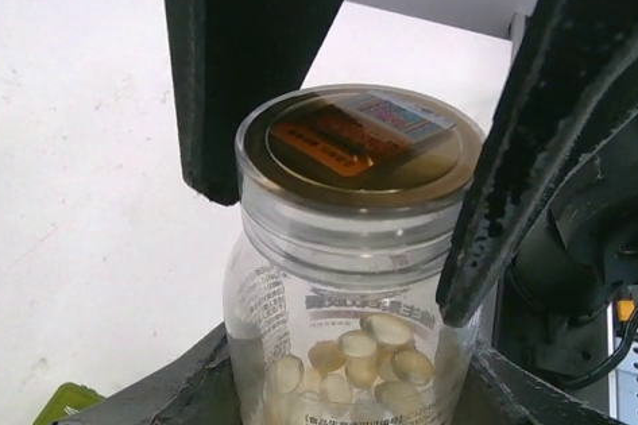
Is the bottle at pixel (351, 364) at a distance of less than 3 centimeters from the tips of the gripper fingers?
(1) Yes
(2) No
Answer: (2) No
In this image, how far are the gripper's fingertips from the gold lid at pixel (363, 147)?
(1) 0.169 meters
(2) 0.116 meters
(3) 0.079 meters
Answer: (3) 0.079 meters
